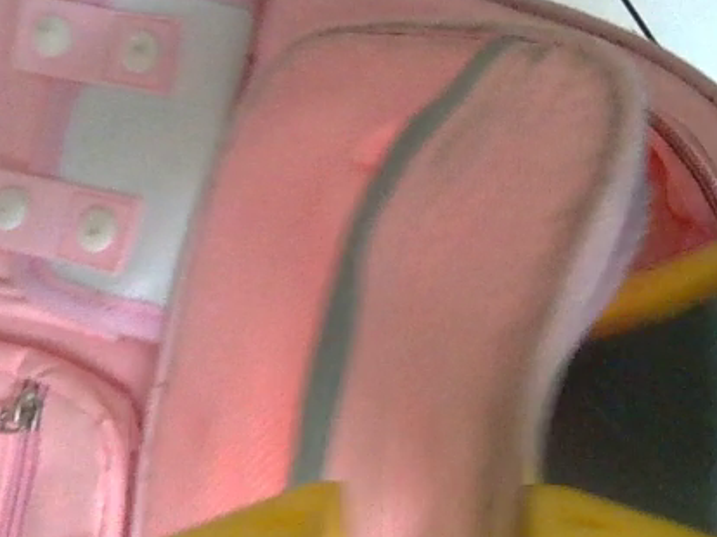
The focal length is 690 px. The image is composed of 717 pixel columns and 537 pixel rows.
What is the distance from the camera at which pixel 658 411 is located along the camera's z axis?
0.342 feet

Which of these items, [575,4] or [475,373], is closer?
[475,373]

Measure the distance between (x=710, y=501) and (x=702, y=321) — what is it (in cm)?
2.8

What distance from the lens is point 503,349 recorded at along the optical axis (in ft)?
0.359

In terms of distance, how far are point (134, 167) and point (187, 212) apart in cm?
2.5

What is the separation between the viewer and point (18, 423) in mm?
220

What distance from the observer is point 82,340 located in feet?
0.738

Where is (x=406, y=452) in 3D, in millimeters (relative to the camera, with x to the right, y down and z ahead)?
(8, 31, 114)

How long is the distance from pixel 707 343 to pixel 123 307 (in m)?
0.182

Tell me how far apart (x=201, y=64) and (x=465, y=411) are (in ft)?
0.582

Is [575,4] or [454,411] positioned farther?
[575,4]

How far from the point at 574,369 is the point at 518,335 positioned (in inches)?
0.56

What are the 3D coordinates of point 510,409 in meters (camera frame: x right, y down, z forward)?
(0.023, 0.022, 0.104)

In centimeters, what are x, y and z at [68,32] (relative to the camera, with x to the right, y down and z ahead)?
(-10.1, -8.3, 24.7)

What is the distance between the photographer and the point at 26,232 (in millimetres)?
232

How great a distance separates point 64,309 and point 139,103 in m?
0.073

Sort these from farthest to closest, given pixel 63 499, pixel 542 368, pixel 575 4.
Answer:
pixel 575 4 > pixel 63 499 > pixel 542 368

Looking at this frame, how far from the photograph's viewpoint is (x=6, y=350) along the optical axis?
22.3 centimetres

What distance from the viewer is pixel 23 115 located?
9.55 inches

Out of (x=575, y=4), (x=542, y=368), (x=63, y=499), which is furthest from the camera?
(x=575, y=4)

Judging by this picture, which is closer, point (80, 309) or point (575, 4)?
point (80, 309)

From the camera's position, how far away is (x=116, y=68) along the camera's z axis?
0.243 m

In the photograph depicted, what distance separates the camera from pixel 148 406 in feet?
0.695
